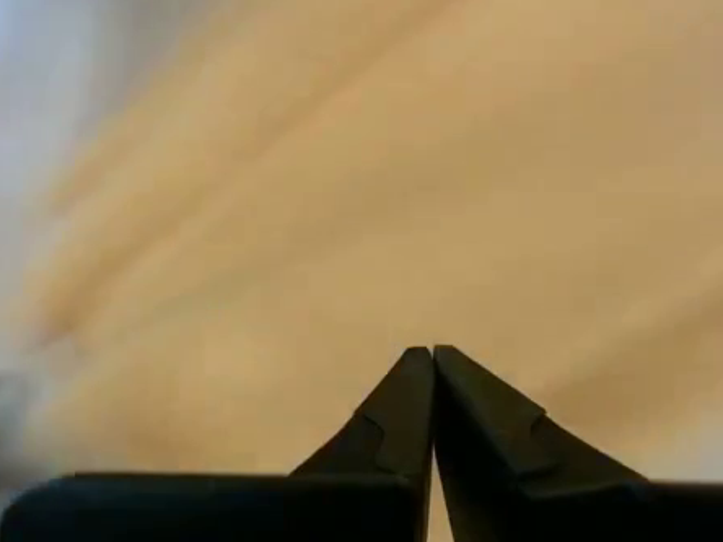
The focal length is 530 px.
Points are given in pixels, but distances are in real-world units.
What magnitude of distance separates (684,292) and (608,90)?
6.6 centimetres

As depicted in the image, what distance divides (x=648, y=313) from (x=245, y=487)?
0.530ft

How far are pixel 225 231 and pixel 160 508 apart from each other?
0.180 m

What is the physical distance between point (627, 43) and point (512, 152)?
0.046 meters

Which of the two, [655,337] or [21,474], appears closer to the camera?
[655,337]

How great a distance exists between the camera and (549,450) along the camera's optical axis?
0.203 ft

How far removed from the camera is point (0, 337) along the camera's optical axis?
24.9 centimetres

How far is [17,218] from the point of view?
24.0cm

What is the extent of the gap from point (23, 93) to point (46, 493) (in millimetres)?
253

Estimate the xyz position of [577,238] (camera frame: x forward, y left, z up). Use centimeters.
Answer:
(16.8, -6.9, 1.0)

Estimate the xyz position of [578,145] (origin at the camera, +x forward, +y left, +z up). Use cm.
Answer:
(16.6, -6.9, 4.0)

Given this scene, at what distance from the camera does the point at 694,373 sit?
161 millimetres

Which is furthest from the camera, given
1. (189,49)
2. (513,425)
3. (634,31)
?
(189,49)

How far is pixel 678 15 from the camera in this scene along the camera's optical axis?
6.07 inches

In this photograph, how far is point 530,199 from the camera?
172mm

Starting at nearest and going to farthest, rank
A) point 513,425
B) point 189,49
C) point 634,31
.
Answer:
point 513,425 < point 634,31 < point 189,49

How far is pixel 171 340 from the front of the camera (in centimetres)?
21.9

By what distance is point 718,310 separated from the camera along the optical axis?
157mm

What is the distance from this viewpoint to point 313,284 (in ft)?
0.650

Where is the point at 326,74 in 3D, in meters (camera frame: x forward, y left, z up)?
(0.189, 0.013, 0.070)

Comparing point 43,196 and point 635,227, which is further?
point 43,196

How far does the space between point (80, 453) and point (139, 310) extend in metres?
0.077

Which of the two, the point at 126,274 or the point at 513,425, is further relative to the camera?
the point at 126,274
